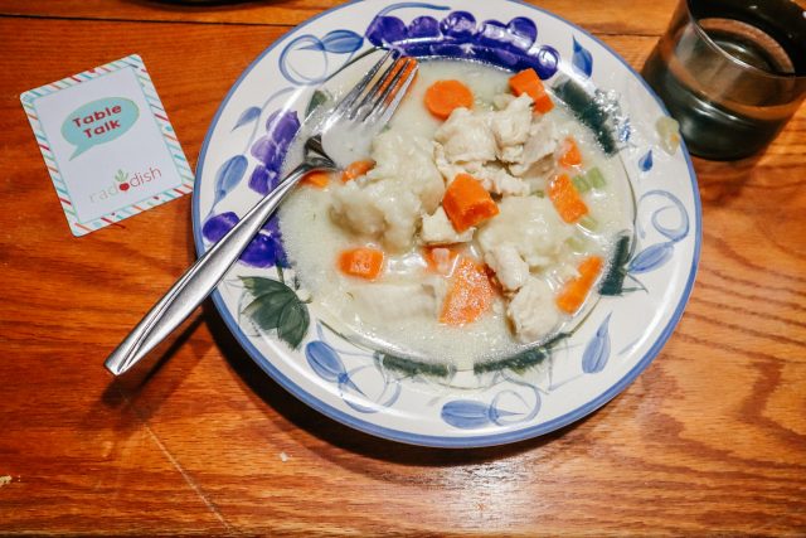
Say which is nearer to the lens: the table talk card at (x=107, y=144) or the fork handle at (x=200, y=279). the fork handle
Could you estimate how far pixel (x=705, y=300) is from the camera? about 40.3cm
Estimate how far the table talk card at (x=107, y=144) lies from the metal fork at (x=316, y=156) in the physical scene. about 10.6cm
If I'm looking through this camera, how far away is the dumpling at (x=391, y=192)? about 38.4cm
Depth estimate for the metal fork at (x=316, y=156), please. about 40.2cm
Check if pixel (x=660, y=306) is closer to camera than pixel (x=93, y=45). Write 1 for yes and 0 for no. 1
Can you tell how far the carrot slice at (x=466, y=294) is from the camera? about 38.8cm
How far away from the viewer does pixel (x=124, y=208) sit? about 40.5cm
